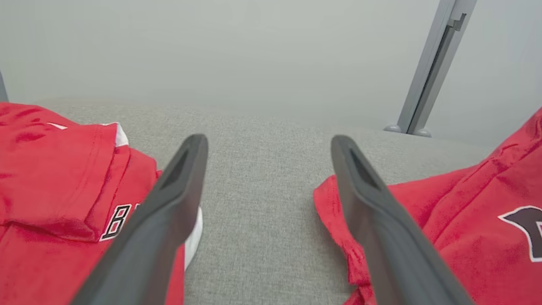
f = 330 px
<question>Find the depth of the spot at [526, 4].</question>
<answer>58.0 centimeters</answer>
<question>Is the spot at [136, 60] further away from the camera than the spot at [24, 156]? (yes/no)</question>
<answer>yes</answer>
<question>farther from camera: the spot at [496, 38] than the spot at [139, 273]? (yes/no)</question>
<answer>yes</answer>
<question>Can you estimate how far the spot at [526, 4] is from the spot at [496, 38]?</question>
<answer>7.7 centimeters</answer>
<question>Let me know the depth of the spot at [170, 34].</question>
<answer>67.9 centimeters</answer>
<question>How far off is the spot at [516, 12] from whoever took this picture?</question>
<answer>59.0 centimeters</answer>
